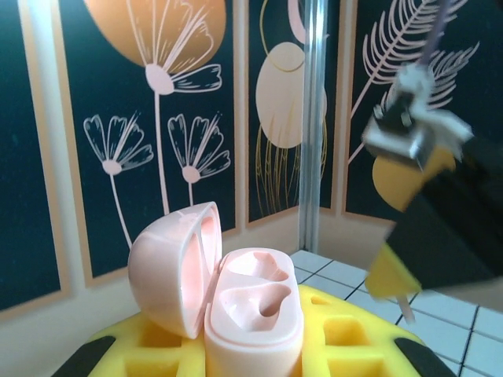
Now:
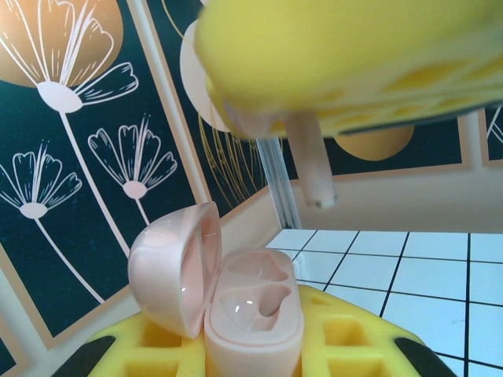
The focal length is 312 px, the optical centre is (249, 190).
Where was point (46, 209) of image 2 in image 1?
[121, 169]
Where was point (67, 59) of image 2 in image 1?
[174, 50]
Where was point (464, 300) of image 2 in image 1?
[458, 362]
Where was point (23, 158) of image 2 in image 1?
[117, 122]
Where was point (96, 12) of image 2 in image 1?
[207, 17]
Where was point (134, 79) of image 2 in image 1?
[219, 80]
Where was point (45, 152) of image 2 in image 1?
[135, 122]
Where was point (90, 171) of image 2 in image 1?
[162, 148]
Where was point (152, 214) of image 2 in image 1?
[197, 199]
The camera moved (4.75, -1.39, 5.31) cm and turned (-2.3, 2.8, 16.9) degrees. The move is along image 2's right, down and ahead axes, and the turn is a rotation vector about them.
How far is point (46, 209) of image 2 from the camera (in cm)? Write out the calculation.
Match in image 1: (121, 169)
Lens distortion: small
Corrected for the turn = (121, 169) rotated by (2.3, -2.8, -16.9) degrees = (100, 197)
Disparity in x = 100 - 46 = 54 px
Pixels from centre = 100 - 249 = -149 px
Depth = (focal length × move right - pixels from centre × move ahead) / disparity = (312 × 4.75 - (-149) × 5.31) / 54 = (1482 - (-791.19)) / 54 = 2273.19 / 54 = 42.1 cm
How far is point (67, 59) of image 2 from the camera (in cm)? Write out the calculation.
Match in image 1: (174, 50)
Lens distortion: small
Corrected for the turn = (174, 50) rotated by (2.3, -2.8, -16.9) degrees = (116, 64)
Disparity in x = 116 - 67 = 49 px
Pixels from centre = 116 - 249 = -133 px
Depth = (focal length × move right - pixels from centre × move ahead) / disparity = (312 × 4.75 - (-133) × 5.31) / 49 = (1482 - (-706.23)) / 49 = 2188.23 / 49 = 44.7 cm
